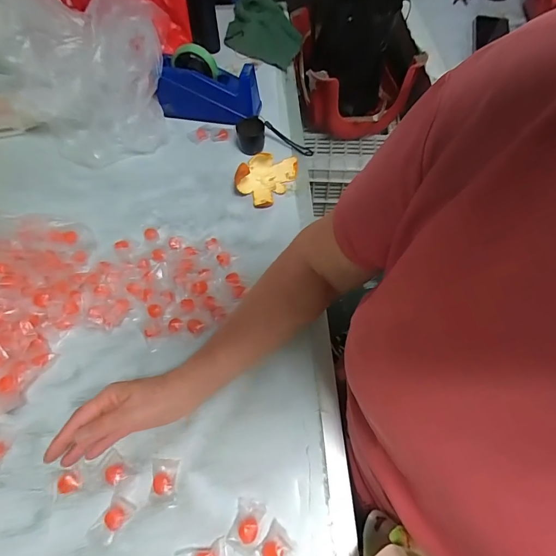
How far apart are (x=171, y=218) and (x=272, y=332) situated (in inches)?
11.93

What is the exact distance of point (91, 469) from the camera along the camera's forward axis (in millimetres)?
402

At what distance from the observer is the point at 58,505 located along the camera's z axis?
0.391 metres

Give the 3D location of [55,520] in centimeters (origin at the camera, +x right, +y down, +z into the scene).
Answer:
(-25.0, 27.3, 38.4)

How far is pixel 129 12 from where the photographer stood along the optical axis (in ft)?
1.945

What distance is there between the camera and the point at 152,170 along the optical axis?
25.34 inches

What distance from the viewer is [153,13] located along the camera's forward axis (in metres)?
0.644

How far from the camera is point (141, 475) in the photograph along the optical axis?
0.404 m

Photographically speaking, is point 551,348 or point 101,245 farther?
point 101,245

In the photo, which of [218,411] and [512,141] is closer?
[512,141]

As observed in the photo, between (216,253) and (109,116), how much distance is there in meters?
0.357

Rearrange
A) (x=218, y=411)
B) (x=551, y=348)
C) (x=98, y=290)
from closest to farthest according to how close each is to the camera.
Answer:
1. (x=551, y=348)
2. (x=218, y=411)
3. (x=98, y=290)

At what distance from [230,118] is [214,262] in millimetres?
327

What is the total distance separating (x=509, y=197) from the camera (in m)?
0.182

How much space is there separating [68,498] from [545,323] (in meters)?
0.495

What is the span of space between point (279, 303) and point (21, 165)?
60.2 cm

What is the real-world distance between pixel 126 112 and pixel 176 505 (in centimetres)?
65.0

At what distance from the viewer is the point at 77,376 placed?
1.531 ft

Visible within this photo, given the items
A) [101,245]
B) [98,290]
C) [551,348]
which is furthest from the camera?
[101,245]

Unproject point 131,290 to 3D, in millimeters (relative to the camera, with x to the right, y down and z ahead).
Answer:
(-218, 18, 508)

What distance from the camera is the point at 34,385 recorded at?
0.460 m

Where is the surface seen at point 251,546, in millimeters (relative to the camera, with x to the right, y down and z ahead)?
(-29, 289, 370)

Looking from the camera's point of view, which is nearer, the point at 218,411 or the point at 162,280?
the point at 218,411
